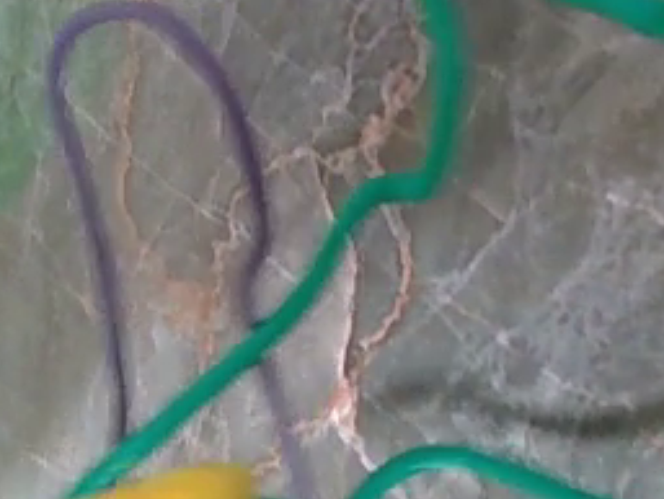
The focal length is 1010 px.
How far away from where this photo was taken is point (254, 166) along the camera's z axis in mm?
132

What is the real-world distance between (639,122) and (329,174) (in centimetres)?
4.2

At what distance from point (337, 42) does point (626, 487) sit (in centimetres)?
6.1

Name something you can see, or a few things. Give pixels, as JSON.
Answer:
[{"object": "green cable", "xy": [445, 47]}]

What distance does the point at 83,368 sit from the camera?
0.568ft

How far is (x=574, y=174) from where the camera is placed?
0.104 meters

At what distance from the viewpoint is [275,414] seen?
0.149m

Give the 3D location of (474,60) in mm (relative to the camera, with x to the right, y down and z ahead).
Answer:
(15, -20, 106)

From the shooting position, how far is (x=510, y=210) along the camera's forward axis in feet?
0.364

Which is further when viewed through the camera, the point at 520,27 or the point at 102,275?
the point at 102,275

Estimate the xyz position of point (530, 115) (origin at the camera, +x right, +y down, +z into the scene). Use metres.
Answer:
(0.021, -0.014, 0.104)

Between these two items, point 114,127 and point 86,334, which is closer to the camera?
point 114,127

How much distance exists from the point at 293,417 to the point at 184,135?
42 mm

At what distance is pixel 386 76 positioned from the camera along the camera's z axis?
0.114 meters

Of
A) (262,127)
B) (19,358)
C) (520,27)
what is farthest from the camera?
(19,358)

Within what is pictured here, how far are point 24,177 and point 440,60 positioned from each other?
0.080 meters

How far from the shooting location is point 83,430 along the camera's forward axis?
7.09 inches

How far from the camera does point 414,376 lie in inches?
5.10
